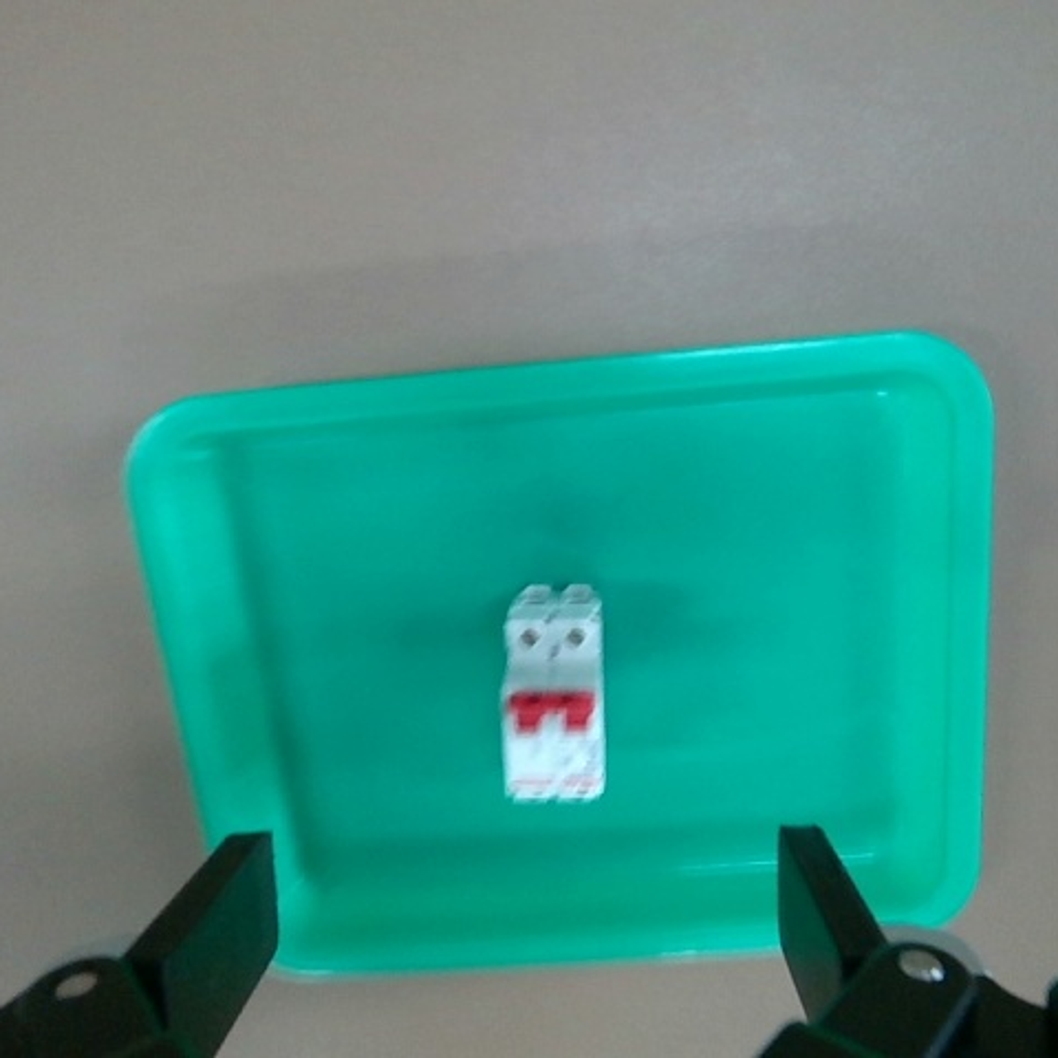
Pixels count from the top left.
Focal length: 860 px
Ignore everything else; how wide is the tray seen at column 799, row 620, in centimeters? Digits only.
33.6
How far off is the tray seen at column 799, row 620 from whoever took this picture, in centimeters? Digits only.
36.5
